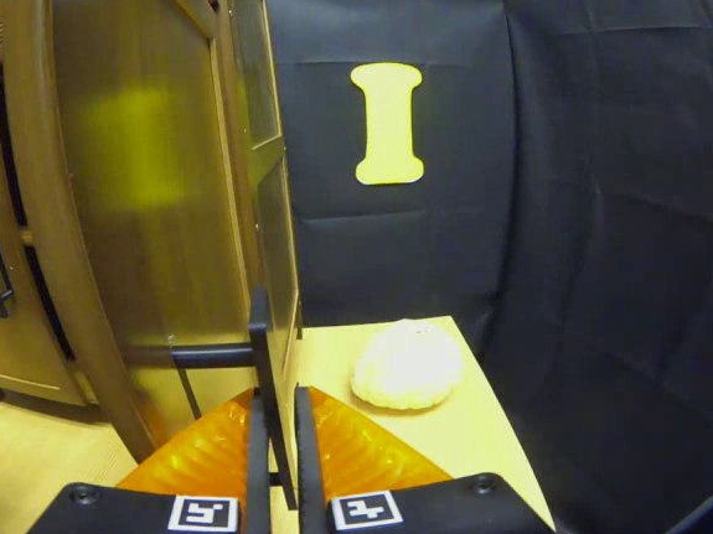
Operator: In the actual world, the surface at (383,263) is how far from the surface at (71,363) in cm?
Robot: 73.7
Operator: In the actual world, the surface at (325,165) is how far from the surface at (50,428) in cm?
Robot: 82.6
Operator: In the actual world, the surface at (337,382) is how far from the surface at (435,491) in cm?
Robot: 61.5
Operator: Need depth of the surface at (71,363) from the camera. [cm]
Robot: 42.7
